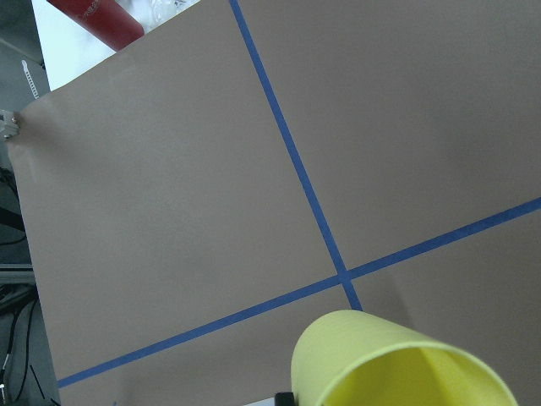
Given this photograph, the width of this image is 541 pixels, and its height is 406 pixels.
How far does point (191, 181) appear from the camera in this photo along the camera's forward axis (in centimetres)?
48.5

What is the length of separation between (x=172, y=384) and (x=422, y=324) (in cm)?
28.7

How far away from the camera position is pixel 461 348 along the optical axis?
0.367m

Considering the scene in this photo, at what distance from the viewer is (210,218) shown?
0.470 meters

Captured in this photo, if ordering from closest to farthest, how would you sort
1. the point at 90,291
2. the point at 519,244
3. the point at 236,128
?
1. the point at 519,244
2. the point at 236,128
3. the point at 90,291

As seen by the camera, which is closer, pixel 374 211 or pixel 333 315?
pixel 333 315

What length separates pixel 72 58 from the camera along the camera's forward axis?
0.701 meters

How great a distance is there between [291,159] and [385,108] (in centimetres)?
11.5

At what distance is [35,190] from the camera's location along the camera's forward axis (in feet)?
1.854

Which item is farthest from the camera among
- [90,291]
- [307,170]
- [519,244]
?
[90,291]

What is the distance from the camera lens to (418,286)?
0.386 m

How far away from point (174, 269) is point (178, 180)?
0.109 m

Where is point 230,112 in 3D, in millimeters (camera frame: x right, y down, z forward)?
(-50, -114, 481)

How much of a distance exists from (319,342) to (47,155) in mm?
536

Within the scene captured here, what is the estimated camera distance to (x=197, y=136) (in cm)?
49.1

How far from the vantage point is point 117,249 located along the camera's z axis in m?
0.506

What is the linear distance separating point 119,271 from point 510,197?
0.448m

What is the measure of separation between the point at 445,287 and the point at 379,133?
0.169 metres

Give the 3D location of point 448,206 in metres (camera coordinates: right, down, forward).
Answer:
(0.175, 0.001, 0.388)

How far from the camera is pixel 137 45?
0.543 meters

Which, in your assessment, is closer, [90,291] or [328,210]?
[328,210]

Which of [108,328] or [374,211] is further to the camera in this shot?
[108,328]

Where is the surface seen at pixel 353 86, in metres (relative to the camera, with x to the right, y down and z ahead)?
(0.092, -0.132, 0.436)
